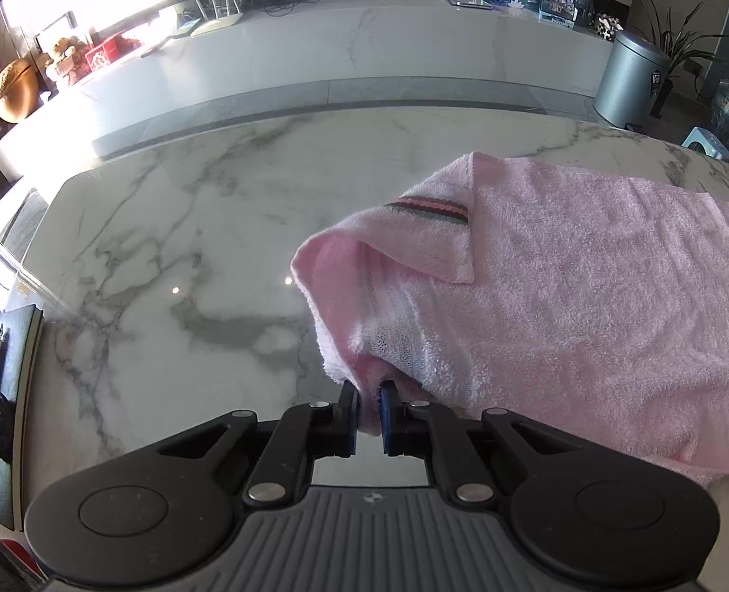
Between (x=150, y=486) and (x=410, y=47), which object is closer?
(x=150, y=486)

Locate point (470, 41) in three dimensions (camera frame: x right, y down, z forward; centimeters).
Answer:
(36.7, -90.3, 96.9)

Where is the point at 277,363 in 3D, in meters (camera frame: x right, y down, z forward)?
(-0.051, 0.040, 0.201)

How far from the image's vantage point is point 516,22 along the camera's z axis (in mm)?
873

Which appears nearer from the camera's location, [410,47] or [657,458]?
[657,458]

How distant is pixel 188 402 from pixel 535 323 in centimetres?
21.9

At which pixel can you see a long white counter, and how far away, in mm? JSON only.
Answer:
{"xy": [317, 52], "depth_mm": 1014}

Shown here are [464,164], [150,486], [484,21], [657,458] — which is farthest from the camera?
[484,21]

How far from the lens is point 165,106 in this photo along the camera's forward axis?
1.106 m

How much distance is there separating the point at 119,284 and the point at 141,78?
1.292 metres

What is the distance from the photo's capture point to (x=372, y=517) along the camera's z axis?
0.053 m

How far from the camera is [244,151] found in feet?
1.007

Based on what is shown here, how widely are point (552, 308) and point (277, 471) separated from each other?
0.657 ft

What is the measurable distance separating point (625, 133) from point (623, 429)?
1.213ft

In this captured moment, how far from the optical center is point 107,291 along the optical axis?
0.236 metres

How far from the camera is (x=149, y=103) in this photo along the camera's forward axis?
107.2 centimetres

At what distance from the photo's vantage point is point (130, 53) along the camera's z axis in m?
0.964

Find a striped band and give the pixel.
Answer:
(431, 209)

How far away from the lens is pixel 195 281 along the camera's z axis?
0.767 ft
